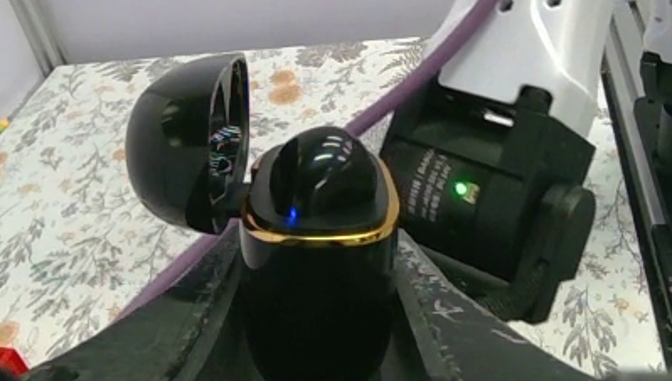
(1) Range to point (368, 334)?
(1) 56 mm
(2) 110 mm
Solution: (2)
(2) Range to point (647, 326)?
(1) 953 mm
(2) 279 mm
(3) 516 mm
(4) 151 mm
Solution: (3)
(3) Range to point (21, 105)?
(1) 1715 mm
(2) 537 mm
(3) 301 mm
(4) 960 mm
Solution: (4)
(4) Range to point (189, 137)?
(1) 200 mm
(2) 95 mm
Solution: (2)
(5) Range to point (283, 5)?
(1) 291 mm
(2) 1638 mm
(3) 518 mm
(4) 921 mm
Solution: (4)
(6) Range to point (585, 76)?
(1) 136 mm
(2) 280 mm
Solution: (2)
